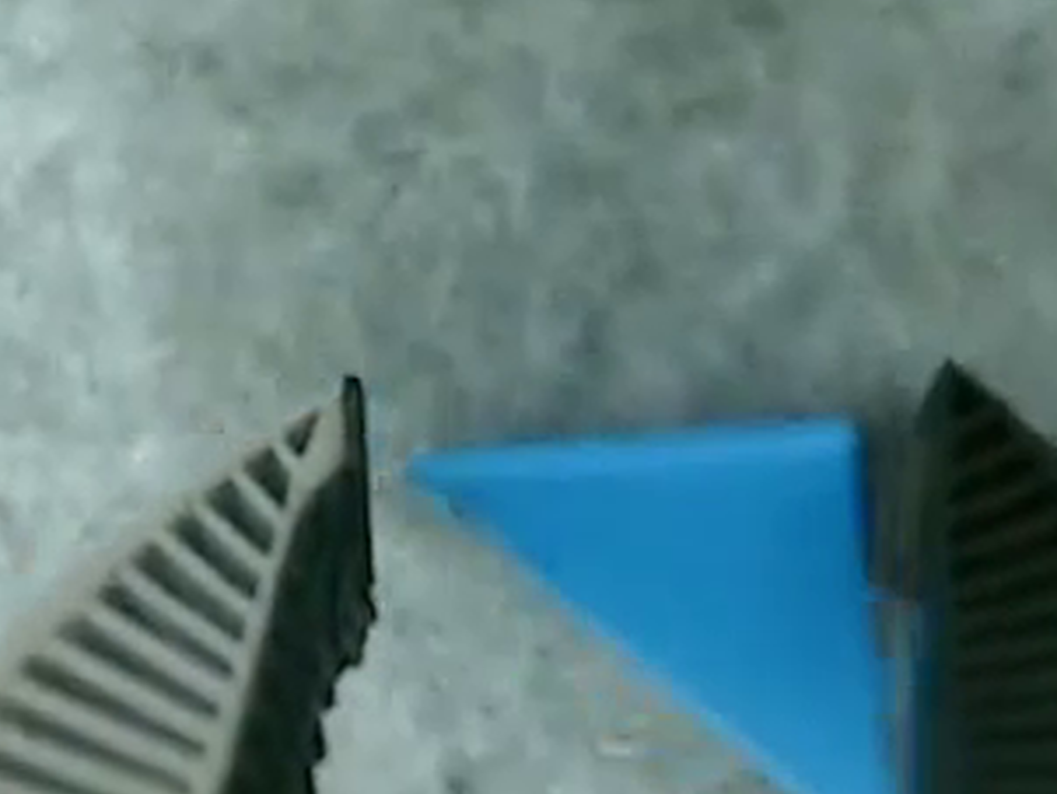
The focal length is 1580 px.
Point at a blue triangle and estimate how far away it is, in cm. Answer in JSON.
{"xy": [719, 571], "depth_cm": 12.0}
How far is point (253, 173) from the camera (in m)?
0.126
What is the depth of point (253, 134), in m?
0.125
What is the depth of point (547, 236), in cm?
12.3
